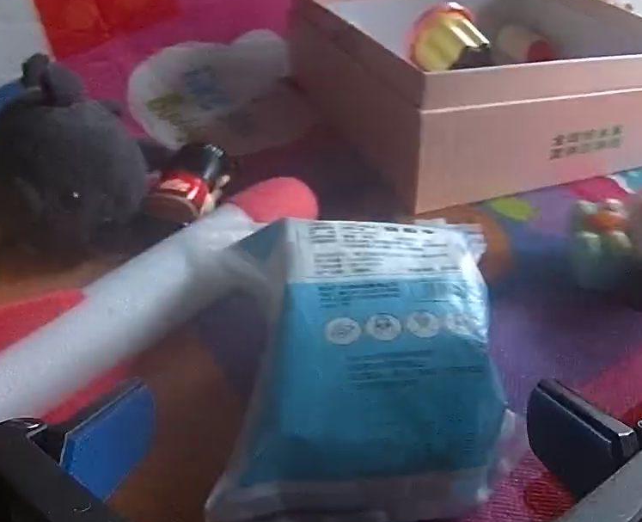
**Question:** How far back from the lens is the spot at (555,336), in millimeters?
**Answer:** 221 millimeters, roughly.

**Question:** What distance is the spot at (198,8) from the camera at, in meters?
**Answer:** Roughly 0.43 meters.

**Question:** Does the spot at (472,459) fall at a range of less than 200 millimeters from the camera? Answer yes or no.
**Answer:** yes

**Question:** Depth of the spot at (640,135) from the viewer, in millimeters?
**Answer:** The spot at (640,135) sits about 310 millimeters away.

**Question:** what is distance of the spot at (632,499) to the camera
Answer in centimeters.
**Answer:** 7 centimeters.

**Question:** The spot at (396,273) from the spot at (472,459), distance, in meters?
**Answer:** Roughly 0.06 meters.

